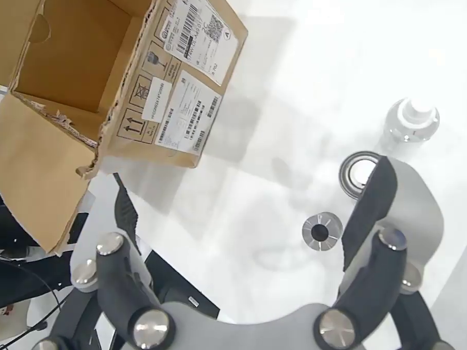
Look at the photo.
the white bottle near (x=411, y=120)–the short metal cylinder near (x=322, y=230) distance ... 0.15 m
the short metal cylinder near (x=322, y=230) width (real) ... 0.05 m
farther item, the box vs the short metal cylinder near (x=322, y=230) ... The box
viewer distance to the white bottle ... 0.18 m
